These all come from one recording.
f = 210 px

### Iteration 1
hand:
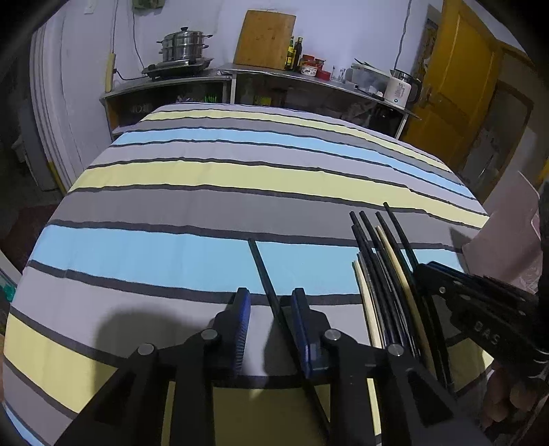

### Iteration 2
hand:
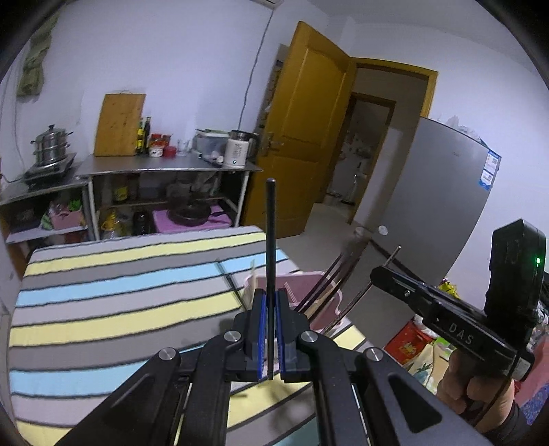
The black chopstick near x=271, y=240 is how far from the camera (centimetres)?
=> 9.8 centimeters.
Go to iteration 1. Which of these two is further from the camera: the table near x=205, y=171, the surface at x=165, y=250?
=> The table near x=205, y=171.
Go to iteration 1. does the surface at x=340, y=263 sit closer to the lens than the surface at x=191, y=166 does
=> Yes.
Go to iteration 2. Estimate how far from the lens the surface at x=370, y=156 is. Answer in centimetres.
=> 352.3 centimeters.
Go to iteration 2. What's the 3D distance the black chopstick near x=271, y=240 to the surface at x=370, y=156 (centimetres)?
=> 422.3 centimeters.
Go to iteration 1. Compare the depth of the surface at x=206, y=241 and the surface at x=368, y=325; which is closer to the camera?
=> The surface at x=368, y=325.
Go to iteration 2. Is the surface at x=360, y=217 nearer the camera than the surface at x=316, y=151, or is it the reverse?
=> The surface at x=316, y=151.
